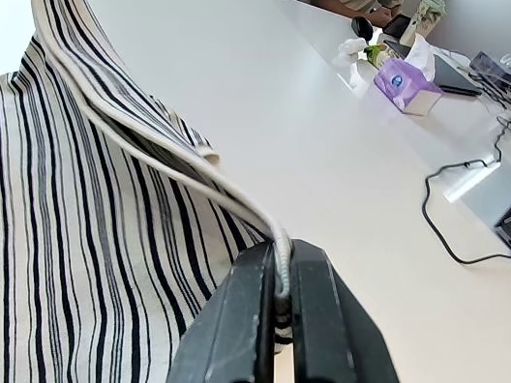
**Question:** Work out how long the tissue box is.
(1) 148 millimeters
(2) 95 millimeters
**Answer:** (1) 148 millimeters

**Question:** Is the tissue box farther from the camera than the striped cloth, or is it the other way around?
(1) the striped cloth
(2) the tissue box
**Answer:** (2) the tissue box

